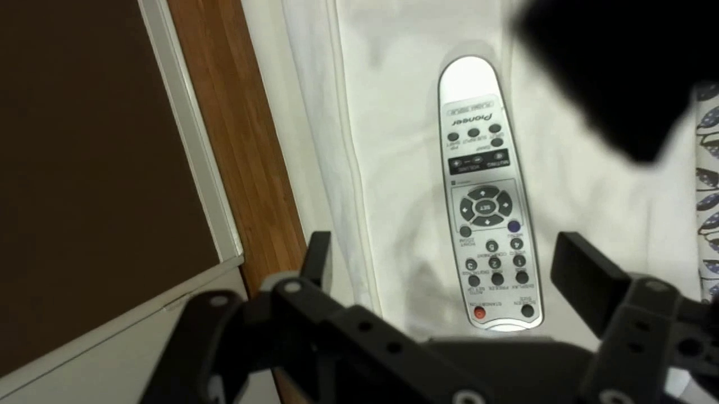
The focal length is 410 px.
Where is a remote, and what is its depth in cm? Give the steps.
Location: (487, 209)
Endpoints: (463, 57), (507, 330)
Apparent span = sqrt((507 - 463)**2 + (330 - 57)**2) = 277 px
Real span ~ 17.0 cm
Depth = focal length * real span / apparent span = 410 * 17.0 / 277 = 25.2 cm
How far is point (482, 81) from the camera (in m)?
0.25
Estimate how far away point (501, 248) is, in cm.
24.6
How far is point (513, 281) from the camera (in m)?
0.25
